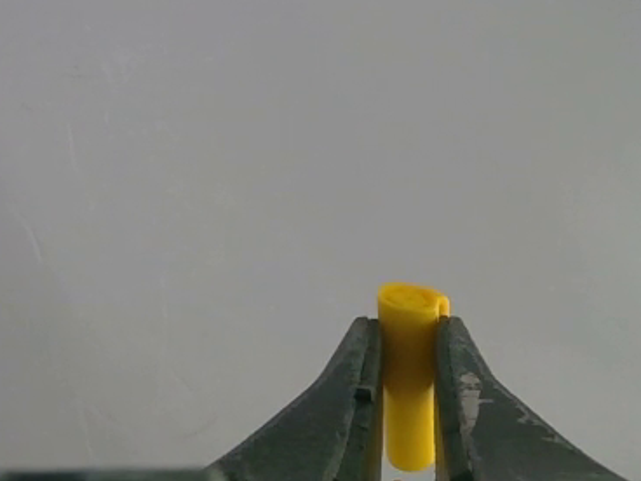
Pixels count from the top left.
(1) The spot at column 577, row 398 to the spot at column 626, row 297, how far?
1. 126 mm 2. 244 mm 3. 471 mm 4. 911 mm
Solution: 1. 126 mm
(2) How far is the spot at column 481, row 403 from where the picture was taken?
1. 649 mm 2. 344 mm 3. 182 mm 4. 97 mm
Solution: 4. 97 mm
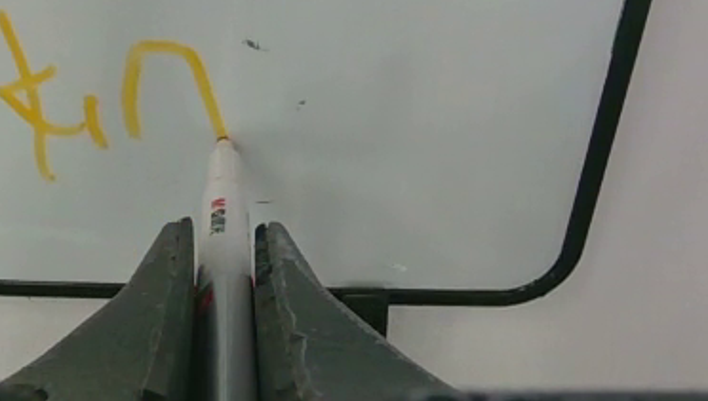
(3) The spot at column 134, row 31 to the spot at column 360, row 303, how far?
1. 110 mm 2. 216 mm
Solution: 1. 110 mm
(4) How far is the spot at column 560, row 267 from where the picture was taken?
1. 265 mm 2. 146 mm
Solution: 1. 265 mm
